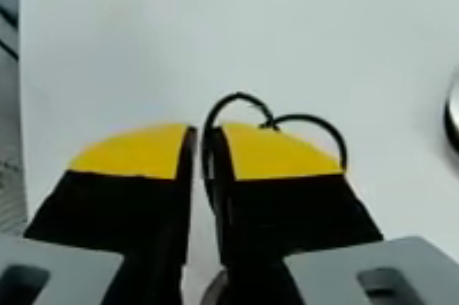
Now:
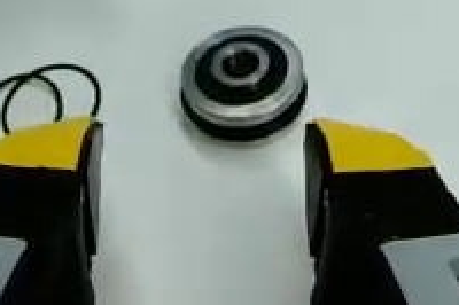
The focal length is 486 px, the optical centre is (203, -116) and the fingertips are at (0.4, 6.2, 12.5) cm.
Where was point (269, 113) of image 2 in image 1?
out of view
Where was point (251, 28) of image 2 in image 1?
out of view
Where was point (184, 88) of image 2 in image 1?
[454, 118]
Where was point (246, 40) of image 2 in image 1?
out of view
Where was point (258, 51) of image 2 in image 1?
out of view
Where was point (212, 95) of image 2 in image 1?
out of view
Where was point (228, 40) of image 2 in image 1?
out of view
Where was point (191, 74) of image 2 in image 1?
out of view
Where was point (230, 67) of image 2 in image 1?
out of view
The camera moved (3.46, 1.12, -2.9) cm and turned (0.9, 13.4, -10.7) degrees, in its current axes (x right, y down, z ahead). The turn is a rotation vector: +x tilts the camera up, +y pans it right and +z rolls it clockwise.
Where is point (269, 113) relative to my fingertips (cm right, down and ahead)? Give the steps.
Same point in image 1: out of view, so can't triangulate
Depth by eye ≈ 13.6 cm
Right of the camera ≈ 2.0 cm
Down from the camera ≈ 7.0 cm
From the fingertips = (right, down, depth) − fingertips = (2.0, 7.0, 13.6) − (0.4, 6.2, 12.5) = (1.6, 0.8, 1.1) cm
Between the fingers? maybe
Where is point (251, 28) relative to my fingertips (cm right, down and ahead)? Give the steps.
Same point in image 1: out of view, so can't triangulate
Depth by eye ≈ 16.8 cm
Right of the camera ≈ 1.7 cm
Down from the camera ≈ 5.2 cm
From the fingertips = (right, down, depth) − fingertips = (1.7, 5.2, 16.8) − (0.4, 6.2, 12.5) = (1.3, -1.0, 4.3) cm
Between the fingers? no
